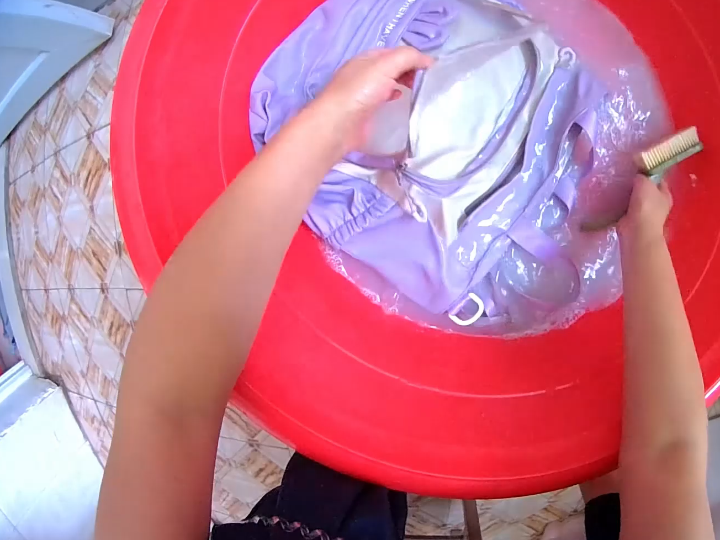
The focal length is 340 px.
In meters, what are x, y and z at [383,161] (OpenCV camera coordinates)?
(0.020, -0.105, 0.316)

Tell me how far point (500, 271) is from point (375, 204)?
0.570 ft

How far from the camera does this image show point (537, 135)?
1.086 feet

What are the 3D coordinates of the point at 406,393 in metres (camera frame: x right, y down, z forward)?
(0.044, 0.123, 0.321)

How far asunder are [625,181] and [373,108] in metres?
0.355

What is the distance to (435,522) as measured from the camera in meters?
0.549

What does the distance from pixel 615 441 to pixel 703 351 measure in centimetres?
15.2

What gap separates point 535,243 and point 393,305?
193 millimetres

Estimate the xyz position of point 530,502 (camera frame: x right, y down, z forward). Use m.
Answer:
(0.332, 0.476, 0.506)

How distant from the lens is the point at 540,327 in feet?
1.275

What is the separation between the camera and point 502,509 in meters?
0.515

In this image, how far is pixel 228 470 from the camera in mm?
591

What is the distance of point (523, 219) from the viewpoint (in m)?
0.362

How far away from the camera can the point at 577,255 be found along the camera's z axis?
365 mm

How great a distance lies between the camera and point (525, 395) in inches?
12.44

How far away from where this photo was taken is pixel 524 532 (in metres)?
0.534

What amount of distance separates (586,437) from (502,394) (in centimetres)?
10.6
